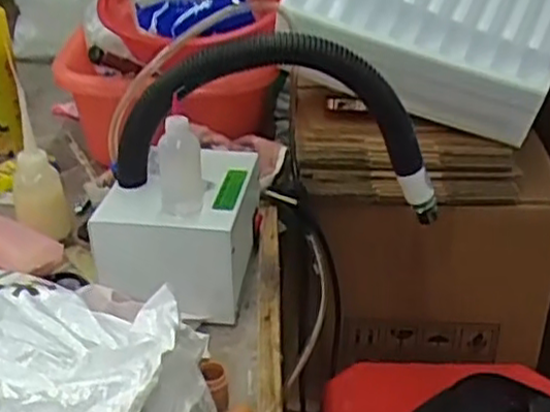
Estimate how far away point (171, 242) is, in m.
0.64
